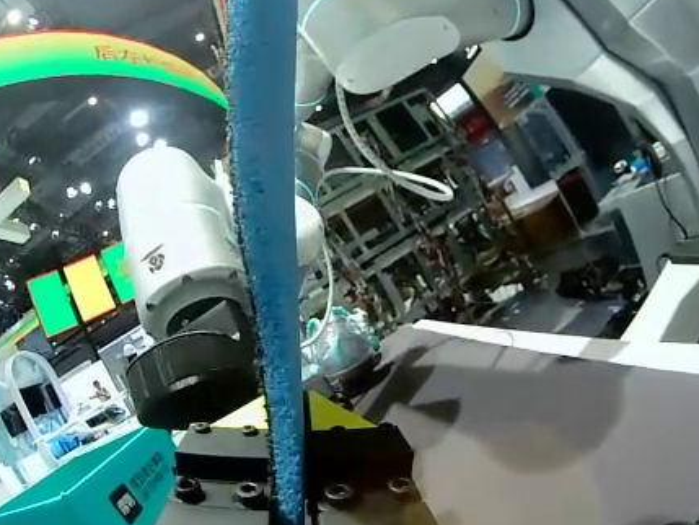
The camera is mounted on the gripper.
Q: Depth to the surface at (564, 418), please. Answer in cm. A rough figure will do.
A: approx. 25 cm
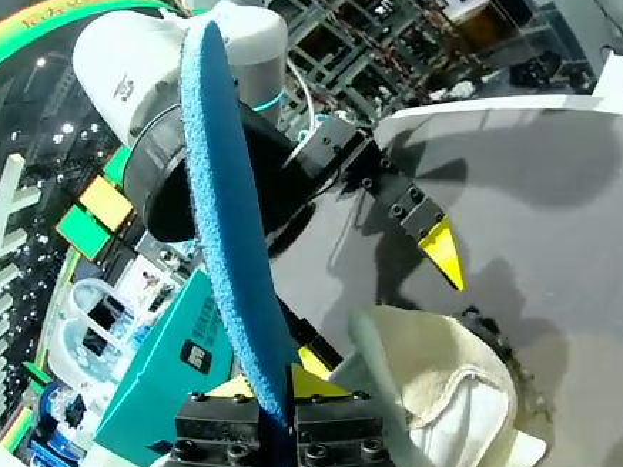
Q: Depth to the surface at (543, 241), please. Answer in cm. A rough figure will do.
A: approx. 18 cm
